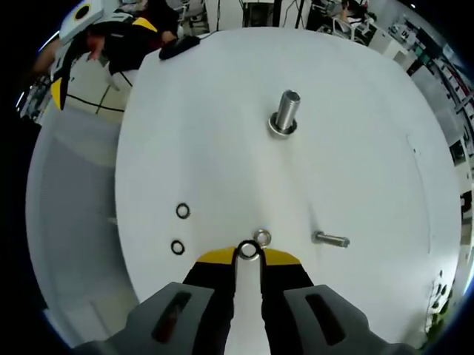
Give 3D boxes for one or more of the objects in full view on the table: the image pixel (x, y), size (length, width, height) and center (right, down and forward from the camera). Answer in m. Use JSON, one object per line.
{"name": "silver metal bolt", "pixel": [282, 123], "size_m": [0.032, 0.028, 0.065], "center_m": [0.052, -0.067, 0.161]}

